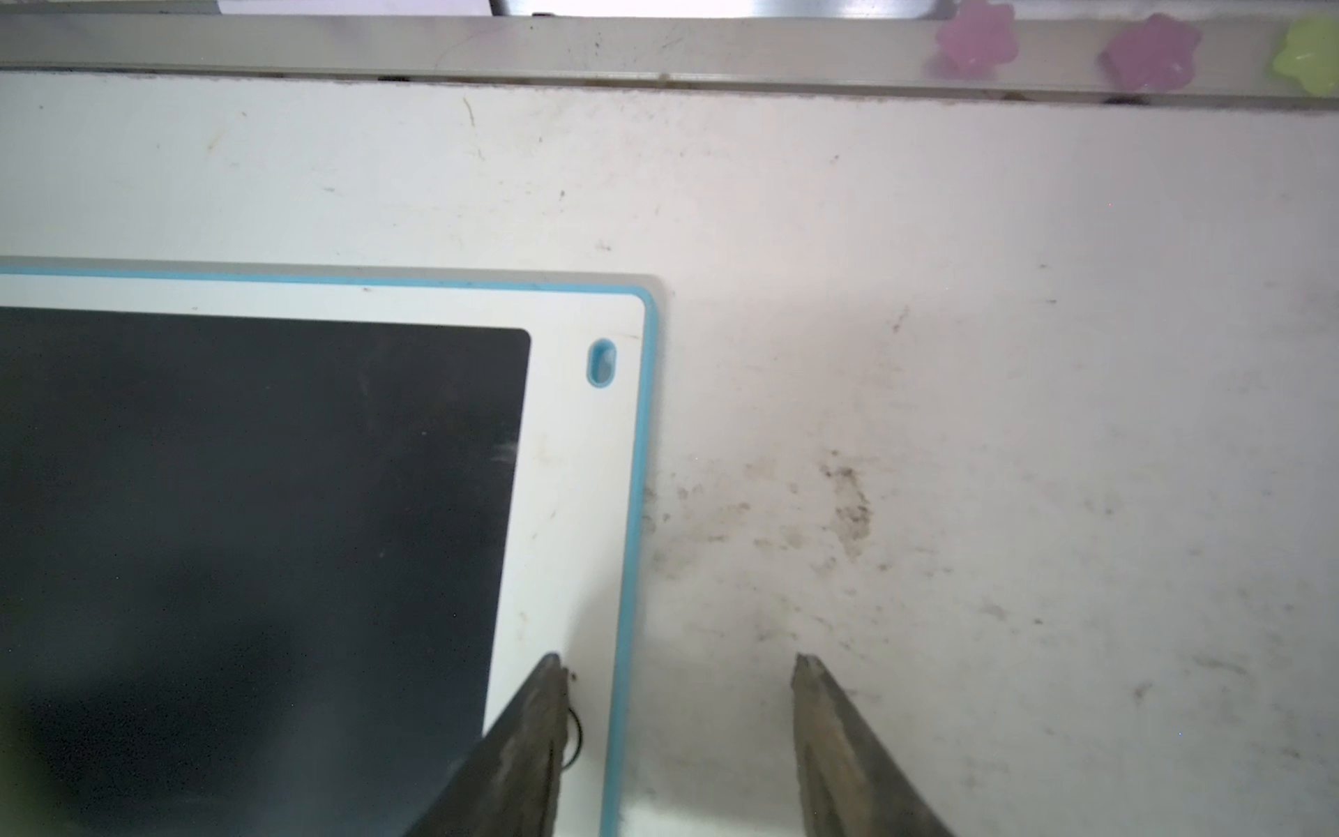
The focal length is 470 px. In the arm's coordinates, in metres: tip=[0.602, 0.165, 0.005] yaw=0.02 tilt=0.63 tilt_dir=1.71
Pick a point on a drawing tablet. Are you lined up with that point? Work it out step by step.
Drawing tablet: at (323, 478)
Going straight down, the gripper lands at: (675, 683)
Error right in the image ≈ -0.079 m
Error up in the image ≈ 0.038 m
Image right, in the arm's axes = (cos(yaw), sin(yaw)) = (cos(0.02), sin(0.02)) = (1.000, 0.020)
Image up, in the arm's axes = (-sin(yaw), cos(yaw)) = (-0.020, 1.000)
Move = error right × image right + error up × image up = -0.079 × (1.000, 0.020) + 0.038 × (-0.020, 1.000) = (-0.080, 0.036) m
Goal = tip + move = (0.602, 0.165) + (-0.080, 0.036) = (0.522, 0.201) m
Distance to move = √((-0.080)² + 0.036²) = 0.088 m
Lined up (within 0.02 m)? 0.088 ≥ 0.02, so no
